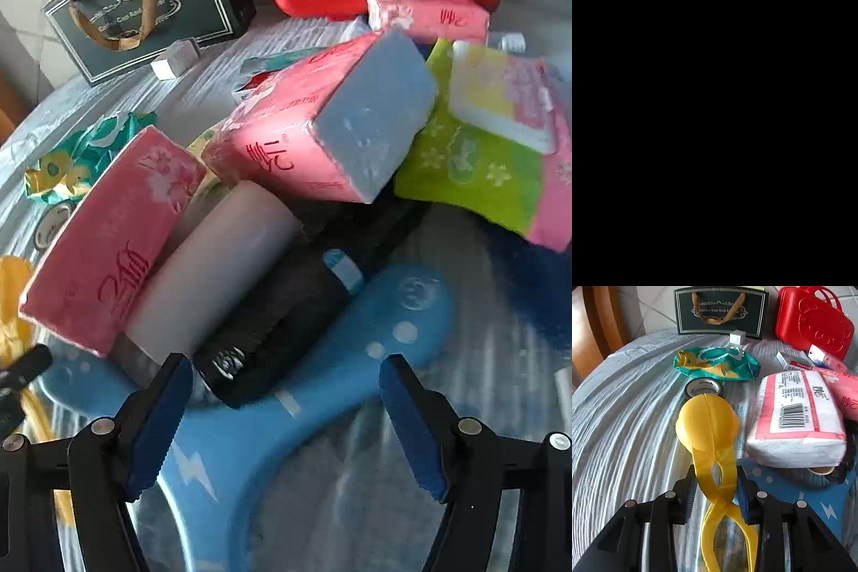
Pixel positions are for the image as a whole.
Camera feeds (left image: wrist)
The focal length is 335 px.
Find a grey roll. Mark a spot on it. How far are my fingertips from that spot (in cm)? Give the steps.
Where the fingertips would meet: pixel (289, 363), depth ≈ 12.9 cm
Grey roll: pixel (216, 274), depth ≈ 13.8 cm
Ahead = object depth − fingertip depth = 13.8 − 12.9 = 0.9 cm
Right of the fingertips ≈ -3.0 cm
Down from the fingertips ≈ -3.5 cm
Straight-line distance = √(ahead² + right² + down²) = √(0.9² + (-3.0)² + (-3.5)²) = 4.7 cm
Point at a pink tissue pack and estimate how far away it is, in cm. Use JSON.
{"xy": [113, 269], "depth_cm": 12.3}
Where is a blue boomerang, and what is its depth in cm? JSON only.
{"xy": [292, 421], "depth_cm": 13.6}
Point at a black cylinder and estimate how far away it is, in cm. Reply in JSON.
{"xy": [287, 318], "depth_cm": 13.8}
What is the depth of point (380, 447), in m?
0.129
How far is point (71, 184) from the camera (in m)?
0.236
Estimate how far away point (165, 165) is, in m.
0.138
